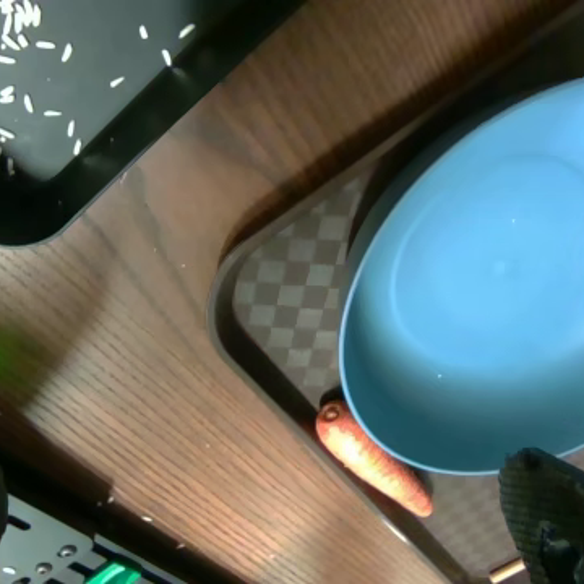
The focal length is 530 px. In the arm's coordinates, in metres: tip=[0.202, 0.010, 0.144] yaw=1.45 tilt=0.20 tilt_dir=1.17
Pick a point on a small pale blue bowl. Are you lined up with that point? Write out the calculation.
Small pale blue bowl: pixel (560, 265)
Spot straight below the gripper: (179, 199)
Offset right in the image ≈ 0.194 m
Offset up in the image ≈ -0.042 m
Image right, in the arm's axes = (cos(yaw), sin(yaw)) = (cos(1.45), sin(1.45)) = (0.121, 0.993)
Image up, in the arm's axes = (-sin(yaw), cos(yaw)) = (-0.993, 0.121)
Move = offset right * image right + offset up * image up = 0.194 * (0.121, 0.993) + (-0.042) * (-0.993, 0.121) = (0.065, 0.188) m
Goal = tip + move = (0.202, 0.010) + (0.065, 0.188) = (0.267, 0.198) m
Length of the move = sqrt(0.065^2 + 0.188^2) = 0.199 m
Lined up (within 0.02 m)? 0.199 >= 0.02, so no
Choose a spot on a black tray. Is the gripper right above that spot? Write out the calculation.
Black tray: pixel (12, 211)
Spot straight below the gripper: (179, 199)
Offset right in the image ≈ -0.064 m
Offset up in the image ≈ 0.005 m (measured parallel to the ground, though from here the point appears below the landing spot)
Image right, in the arm's axes = (cos(yaw), sin(yaw)) = (cos(1.45), sin(1.45)) = (0.121, 0.993)
Image up, in the arm's axes = (-sin(yaw), cos(yaw)) = (-0.993, 0.121)
Move = offset right * image right + offset up * image up = -0.064 * (0.121, 0.993) + 0.005 * (-0.993, 0.121) = (-0.013, -0.063) m
Goal = tip + move = (0.202, 0.010) + (-0.013, -0.063) = (0.189, -0.053) m
Length of the move = sqrt((-0.013)^2 + (-0.063)^2) = 0.064 m
Lined up (within 0.02 m)? 0.064 >= 0.02, so no
